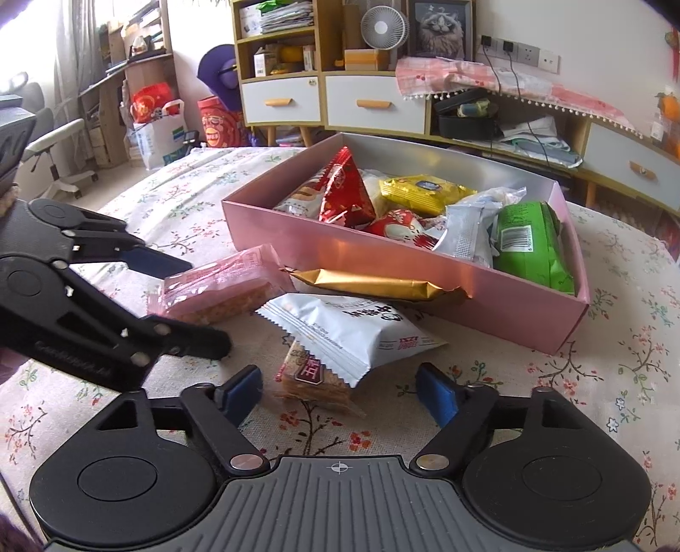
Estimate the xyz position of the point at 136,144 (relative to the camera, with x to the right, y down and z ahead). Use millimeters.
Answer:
(-1283, -933, 1528)

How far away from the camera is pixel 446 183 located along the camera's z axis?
0.28 meters

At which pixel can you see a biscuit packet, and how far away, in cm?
[315, 382], 14.0 cm

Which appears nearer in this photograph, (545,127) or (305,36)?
(545,127)

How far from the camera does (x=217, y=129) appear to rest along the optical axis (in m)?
1.31

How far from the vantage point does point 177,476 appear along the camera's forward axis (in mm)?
48

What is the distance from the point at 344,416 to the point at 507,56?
1.30 meters

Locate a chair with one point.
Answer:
(55, 161)

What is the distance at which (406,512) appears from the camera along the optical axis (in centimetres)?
4.3

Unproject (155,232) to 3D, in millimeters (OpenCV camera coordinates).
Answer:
(-191, -63, 283)

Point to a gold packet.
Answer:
[370,285]

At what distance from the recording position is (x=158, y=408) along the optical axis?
74 mm

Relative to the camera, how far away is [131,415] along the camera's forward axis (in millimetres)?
71

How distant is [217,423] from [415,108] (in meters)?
1.09

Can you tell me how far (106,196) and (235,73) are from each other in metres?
1.01

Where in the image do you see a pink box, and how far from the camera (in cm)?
(531,314), 15.5 cm

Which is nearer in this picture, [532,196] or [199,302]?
[199,302]

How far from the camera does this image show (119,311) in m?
0.11

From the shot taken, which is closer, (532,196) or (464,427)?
(464,427)

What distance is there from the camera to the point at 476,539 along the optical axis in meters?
0.04

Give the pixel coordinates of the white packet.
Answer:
(353,331)

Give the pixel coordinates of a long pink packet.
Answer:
[221, 289]

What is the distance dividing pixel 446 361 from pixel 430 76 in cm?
99.5
